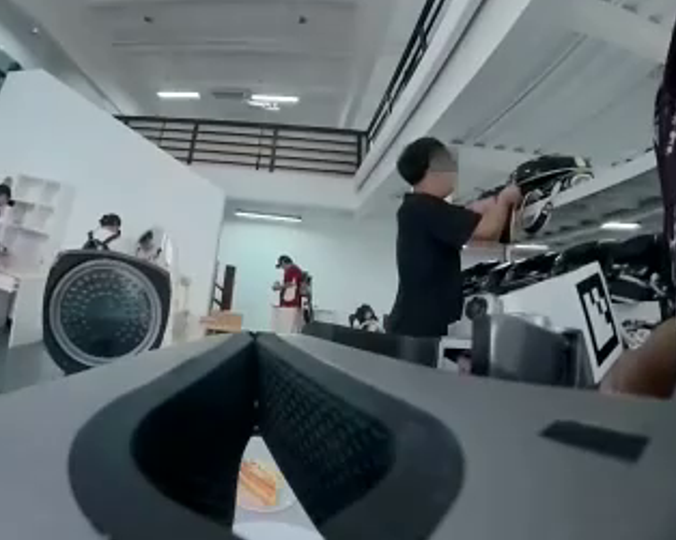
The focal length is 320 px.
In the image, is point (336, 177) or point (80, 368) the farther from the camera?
point (336, 177)

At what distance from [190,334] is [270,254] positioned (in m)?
2.739

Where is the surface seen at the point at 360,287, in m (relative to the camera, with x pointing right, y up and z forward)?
(0.400, -0.307, 6.039)

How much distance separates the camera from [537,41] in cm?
132.3

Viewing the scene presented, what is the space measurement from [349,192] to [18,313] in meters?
4.572

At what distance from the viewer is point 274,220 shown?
5.764 m

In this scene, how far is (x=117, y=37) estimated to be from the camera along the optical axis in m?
4.859

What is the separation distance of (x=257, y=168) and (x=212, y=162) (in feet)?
2.791

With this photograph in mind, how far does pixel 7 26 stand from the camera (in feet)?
10.221

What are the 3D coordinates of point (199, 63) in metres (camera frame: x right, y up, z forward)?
(-3.141, 4.846, 6.129)

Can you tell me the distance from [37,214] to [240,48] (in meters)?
5.492

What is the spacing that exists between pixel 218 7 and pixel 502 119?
5467 mm

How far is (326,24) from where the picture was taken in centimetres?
523.4

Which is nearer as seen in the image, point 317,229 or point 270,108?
point 317,229

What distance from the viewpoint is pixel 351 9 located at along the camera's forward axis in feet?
15.957

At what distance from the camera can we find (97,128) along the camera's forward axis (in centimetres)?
299.3

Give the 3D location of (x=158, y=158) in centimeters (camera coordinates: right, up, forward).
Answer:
(-203.7, 122.5, 317.4)

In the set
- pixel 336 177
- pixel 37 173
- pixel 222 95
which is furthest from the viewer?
pixel 222 95

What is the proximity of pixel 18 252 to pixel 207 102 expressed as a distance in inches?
256.07

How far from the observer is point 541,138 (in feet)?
9.647

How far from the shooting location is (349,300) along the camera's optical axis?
5993 mm

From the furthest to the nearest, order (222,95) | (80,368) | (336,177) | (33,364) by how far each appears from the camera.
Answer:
(222,95) → (336,177) → (33,364) → (80,368)
